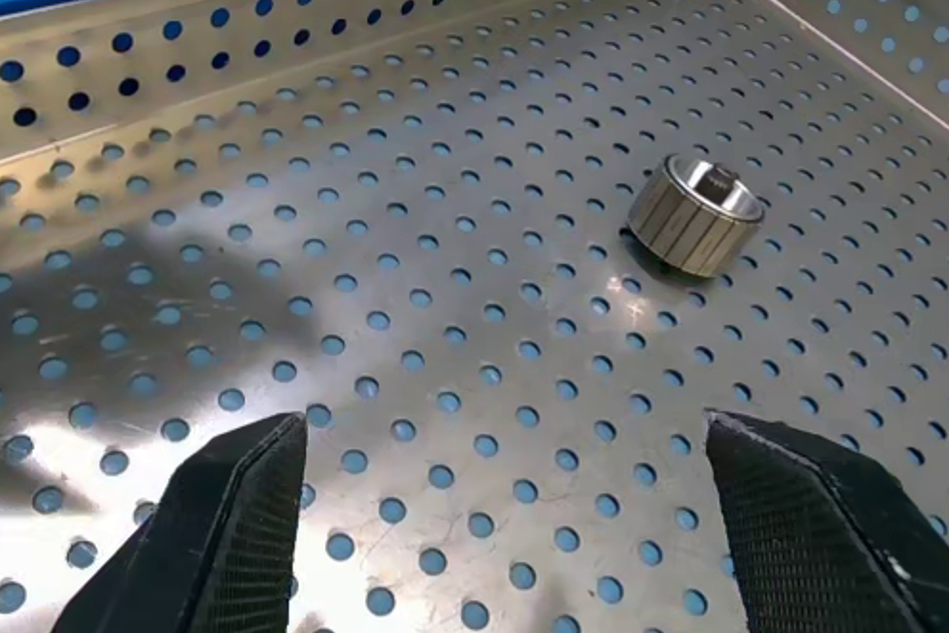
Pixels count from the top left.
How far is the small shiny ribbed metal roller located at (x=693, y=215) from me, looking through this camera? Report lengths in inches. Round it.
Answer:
About 9 inches.
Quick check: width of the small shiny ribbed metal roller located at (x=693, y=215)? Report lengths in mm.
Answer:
About 33 millimeters.
